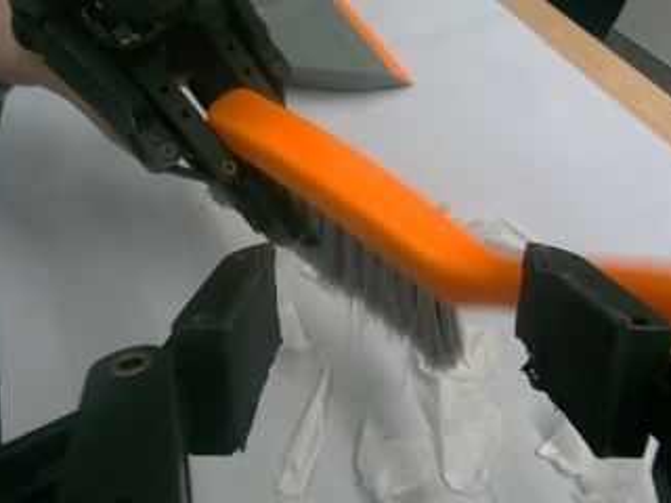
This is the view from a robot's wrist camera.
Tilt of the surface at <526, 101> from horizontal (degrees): 0
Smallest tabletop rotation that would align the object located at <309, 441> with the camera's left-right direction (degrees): 70
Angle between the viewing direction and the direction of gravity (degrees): 35
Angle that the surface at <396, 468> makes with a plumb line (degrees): 89
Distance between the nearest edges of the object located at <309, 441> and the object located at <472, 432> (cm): 5.9
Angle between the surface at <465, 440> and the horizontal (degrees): 3
